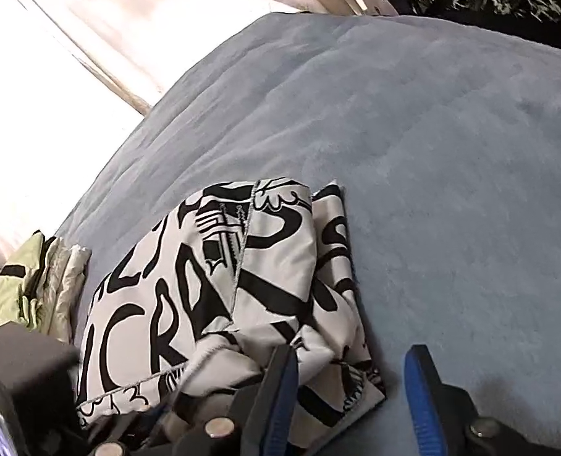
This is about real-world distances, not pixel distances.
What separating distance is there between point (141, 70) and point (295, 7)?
0.57 meters

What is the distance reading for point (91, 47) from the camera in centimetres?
111.5

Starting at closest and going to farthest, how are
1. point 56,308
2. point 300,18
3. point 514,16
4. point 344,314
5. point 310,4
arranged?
1. point 344,314
2. point 514,16
3. point 56,308
4. point 300,18
5. point 310,4

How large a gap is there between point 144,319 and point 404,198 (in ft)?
0.72

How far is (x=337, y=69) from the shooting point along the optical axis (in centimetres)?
49.5

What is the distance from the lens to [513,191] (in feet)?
0.67

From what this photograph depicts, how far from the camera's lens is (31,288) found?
23.40 inches

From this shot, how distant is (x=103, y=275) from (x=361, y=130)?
522 mm

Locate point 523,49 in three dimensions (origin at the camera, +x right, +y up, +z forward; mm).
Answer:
(230, 187, 291)

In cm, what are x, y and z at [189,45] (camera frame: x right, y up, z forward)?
(-34.0, 63.7, 120.2)

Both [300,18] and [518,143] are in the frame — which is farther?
[300,18]

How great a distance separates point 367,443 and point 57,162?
149.8cm

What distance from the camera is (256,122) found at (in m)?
0.56

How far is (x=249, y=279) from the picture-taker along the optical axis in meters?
0.25

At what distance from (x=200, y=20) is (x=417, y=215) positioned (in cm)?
121.6

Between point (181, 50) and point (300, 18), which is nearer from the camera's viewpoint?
point (300, 18)

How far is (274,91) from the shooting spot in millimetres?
590

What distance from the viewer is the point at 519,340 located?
152mm

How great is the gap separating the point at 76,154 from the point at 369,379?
1.45 meters

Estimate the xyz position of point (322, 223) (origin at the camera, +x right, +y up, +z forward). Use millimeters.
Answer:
(32, 4, 289)

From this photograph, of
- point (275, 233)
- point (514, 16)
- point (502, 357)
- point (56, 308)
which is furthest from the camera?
point (56, 308)

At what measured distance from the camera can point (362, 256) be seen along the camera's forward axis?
26.0cm
